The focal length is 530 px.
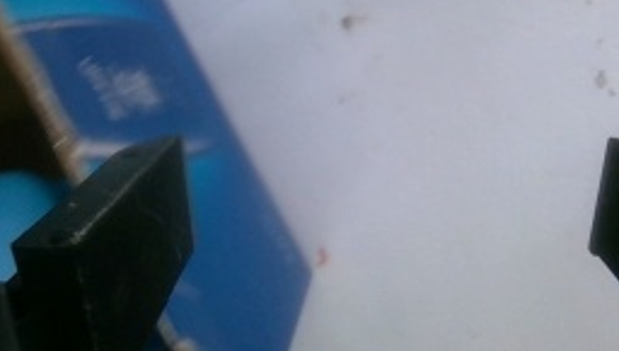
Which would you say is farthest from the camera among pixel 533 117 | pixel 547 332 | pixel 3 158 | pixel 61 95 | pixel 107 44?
pixel 547 332

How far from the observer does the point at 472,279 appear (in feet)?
0.997

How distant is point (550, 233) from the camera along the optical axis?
0.967ft

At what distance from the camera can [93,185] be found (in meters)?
0.084

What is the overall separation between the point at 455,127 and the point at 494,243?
0.234ft

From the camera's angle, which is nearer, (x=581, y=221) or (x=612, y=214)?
(x=612, y=214)

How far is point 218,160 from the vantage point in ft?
0.816

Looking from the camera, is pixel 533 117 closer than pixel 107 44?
No

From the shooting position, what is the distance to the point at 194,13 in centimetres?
28.9

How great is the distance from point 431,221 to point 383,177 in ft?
0.124

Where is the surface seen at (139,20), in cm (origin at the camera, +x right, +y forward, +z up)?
(-7.5, 23.3, 6.9)

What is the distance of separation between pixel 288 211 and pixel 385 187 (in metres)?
0.057

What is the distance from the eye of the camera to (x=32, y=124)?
0.278 metres

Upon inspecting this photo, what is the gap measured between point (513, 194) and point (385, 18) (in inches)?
4.83

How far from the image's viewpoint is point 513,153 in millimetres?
288

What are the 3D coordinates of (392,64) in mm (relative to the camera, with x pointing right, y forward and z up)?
(46, 285, 61)

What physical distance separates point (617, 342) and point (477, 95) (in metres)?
0.170

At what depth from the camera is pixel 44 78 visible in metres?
0.144

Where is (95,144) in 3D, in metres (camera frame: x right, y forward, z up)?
(-0.061, 0.153, 0.009)

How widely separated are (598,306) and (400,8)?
0.207 meters

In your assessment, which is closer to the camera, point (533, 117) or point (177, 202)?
point (177, 202)

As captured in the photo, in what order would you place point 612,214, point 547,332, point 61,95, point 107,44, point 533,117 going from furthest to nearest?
point 547,332 → point 533,117 → point 107,44 → point 61,95 → point 612,214

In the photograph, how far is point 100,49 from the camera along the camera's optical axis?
0.183 m
